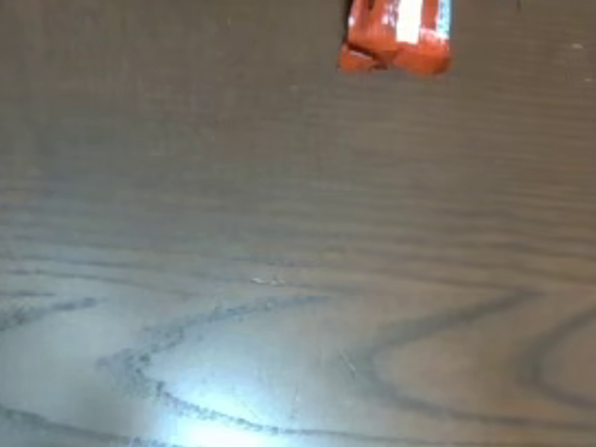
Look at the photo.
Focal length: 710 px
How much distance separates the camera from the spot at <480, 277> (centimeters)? 37
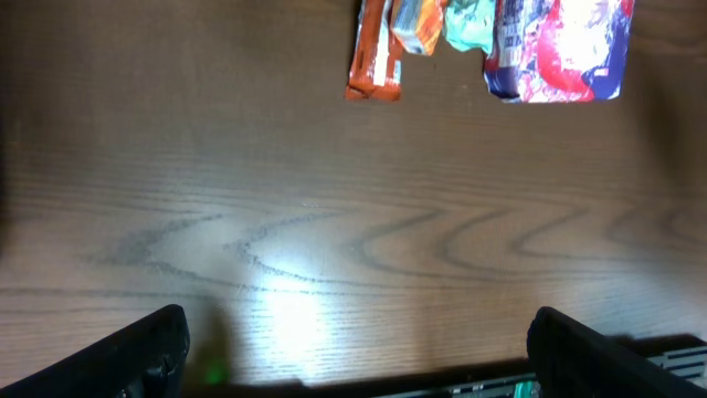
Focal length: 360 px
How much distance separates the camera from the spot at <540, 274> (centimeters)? 44
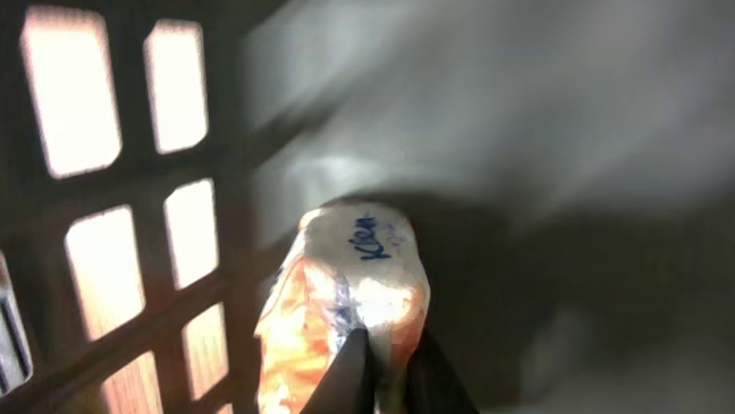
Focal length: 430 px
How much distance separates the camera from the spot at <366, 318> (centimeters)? 8
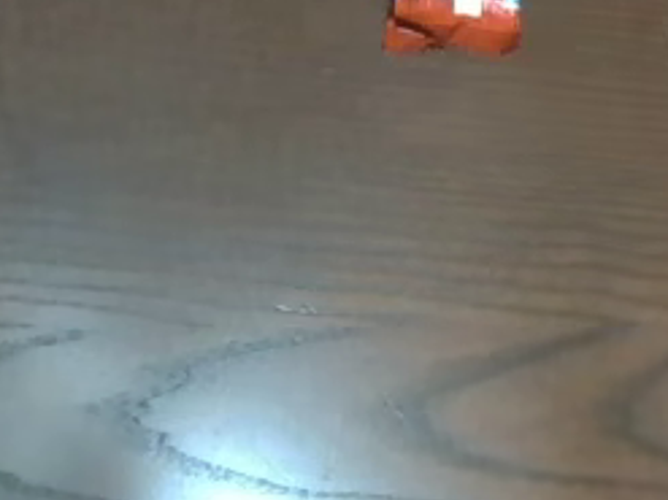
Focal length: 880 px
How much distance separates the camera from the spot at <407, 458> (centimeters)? 37
